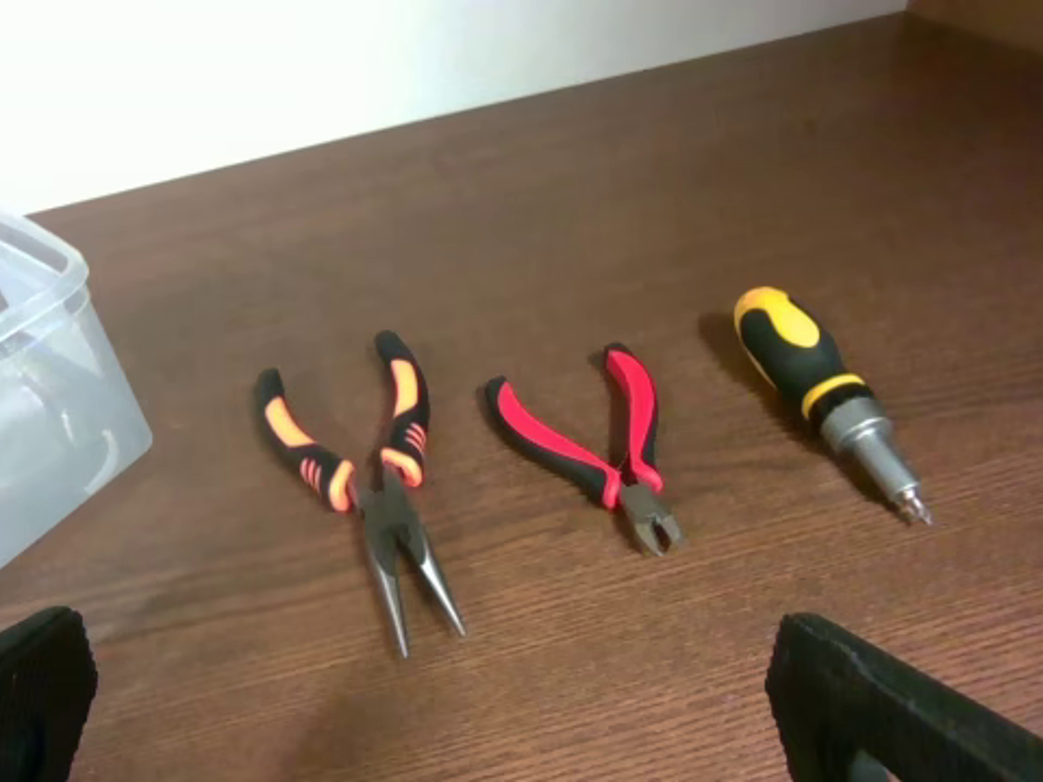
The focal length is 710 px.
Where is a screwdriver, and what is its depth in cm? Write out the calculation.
Location: (789, 346)
Endpoints: (747, 294), (929, 521)
Size in pixels = sqrt((929 - 747)^2 + (521 - 294)^2) = 291 px
Real size: about 11.4 cm
Depth = focal length * real size / size in pixels = 710 * 11.4 / 291 = 27.8 cm
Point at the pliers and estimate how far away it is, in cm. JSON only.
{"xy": [394, 528], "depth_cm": 26.5}
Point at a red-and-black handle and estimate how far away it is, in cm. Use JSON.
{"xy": [327, 470], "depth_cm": 28.4}
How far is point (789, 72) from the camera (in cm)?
55.4
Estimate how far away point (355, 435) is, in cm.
31.9
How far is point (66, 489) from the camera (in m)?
0.30
